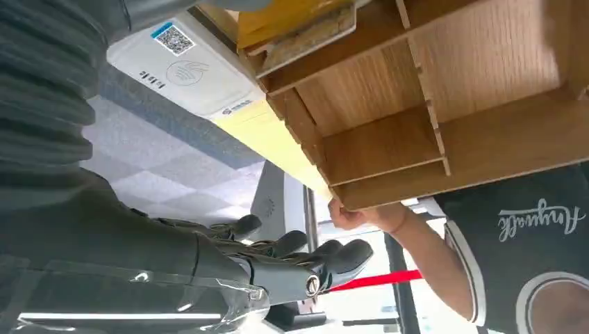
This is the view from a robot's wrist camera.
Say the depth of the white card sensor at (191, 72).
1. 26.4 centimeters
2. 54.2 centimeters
1
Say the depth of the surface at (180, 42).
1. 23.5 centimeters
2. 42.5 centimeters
1
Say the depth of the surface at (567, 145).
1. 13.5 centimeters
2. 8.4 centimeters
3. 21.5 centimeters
3
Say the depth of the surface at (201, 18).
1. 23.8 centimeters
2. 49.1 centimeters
1
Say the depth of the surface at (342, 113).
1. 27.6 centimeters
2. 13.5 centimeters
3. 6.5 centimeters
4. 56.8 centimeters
1
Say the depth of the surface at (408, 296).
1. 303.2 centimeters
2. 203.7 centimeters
1
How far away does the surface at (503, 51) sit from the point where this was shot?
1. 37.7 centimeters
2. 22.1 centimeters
2
